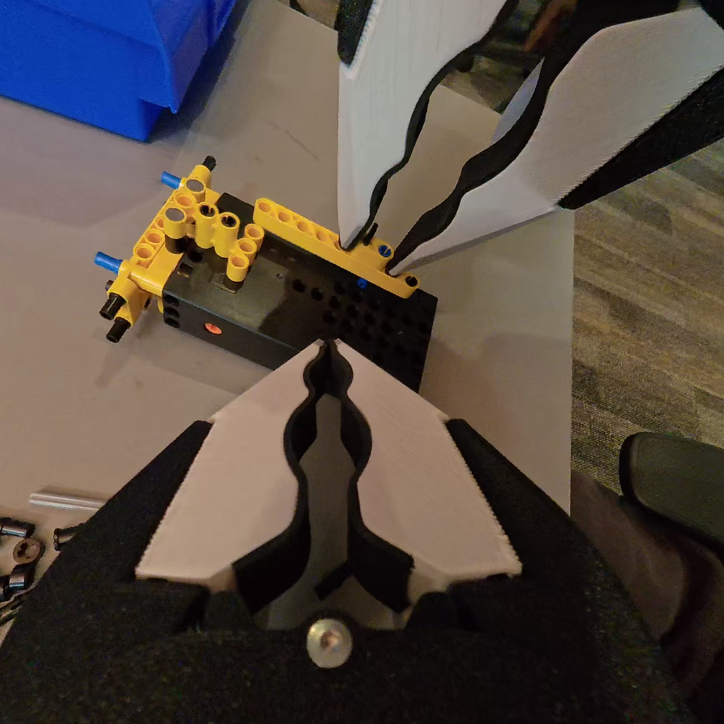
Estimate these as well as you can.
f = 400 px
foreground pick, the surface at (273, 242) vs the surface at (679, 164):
The surface at (273, 242)
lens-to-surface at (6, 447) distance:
5 in
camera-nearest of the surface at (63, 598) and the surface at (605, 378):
The surface at (63, 598)
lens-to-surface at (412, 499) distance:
3 in
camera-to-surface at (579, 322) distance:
56 in
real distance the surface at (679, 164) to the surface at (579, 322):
56 in
